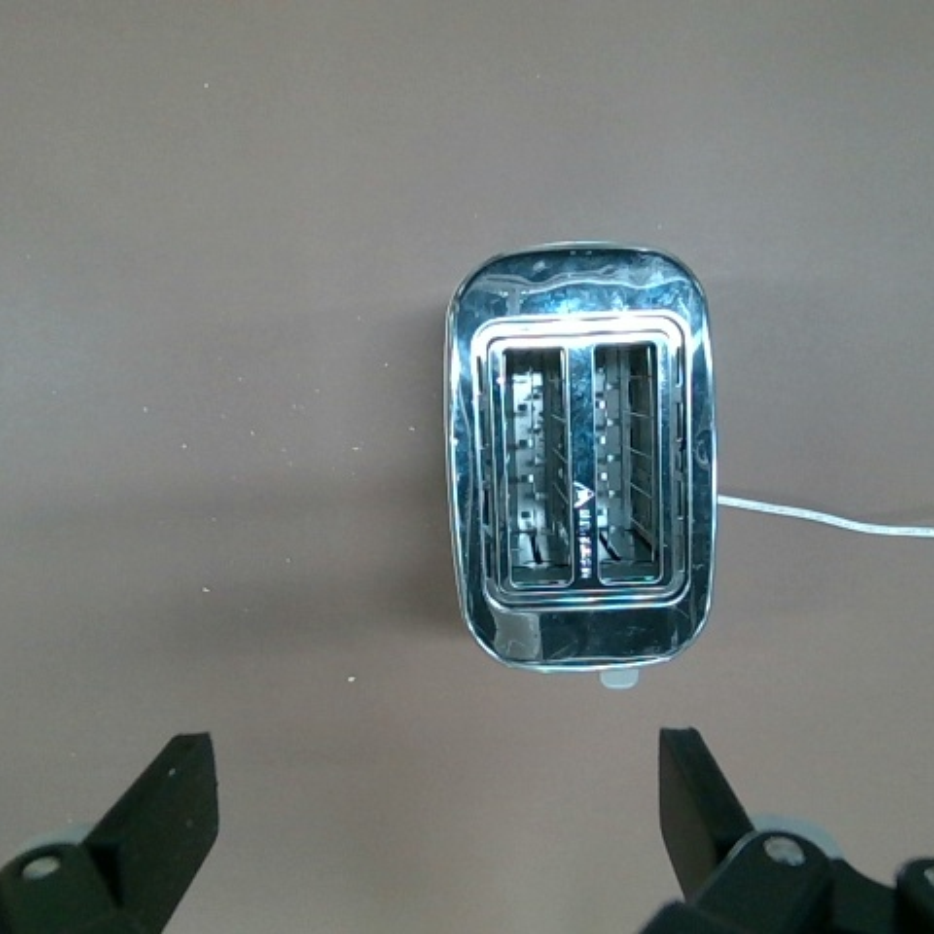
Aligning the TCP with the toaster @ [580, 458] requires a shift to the right.
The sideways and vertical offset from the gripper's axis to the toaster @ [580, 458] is 7 centimeters right and 4 centimeters up.
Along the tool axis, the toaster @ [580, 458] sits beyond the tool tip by 27 centimeters.
